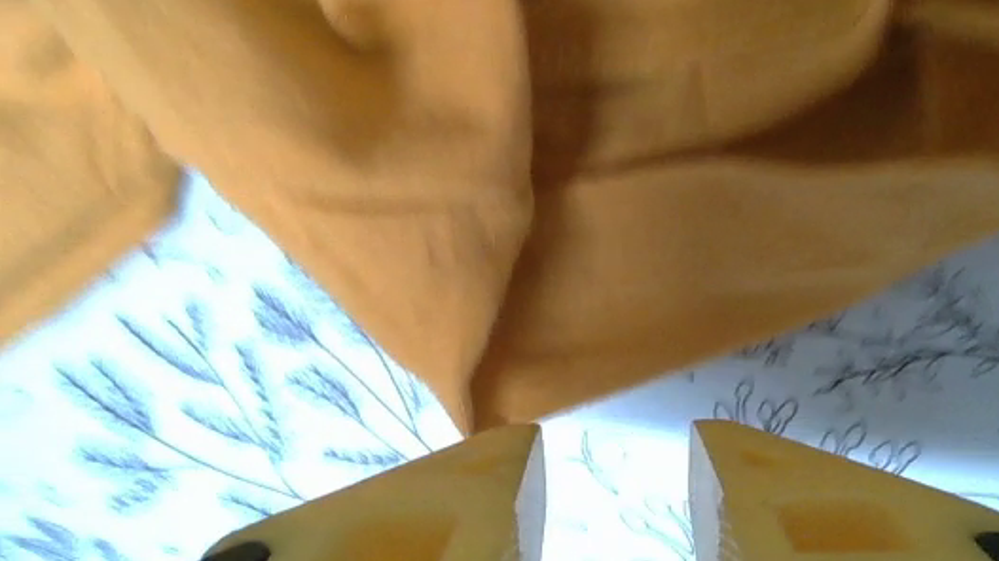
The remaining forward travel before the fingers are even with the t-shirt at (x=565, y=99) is 4.2cm.
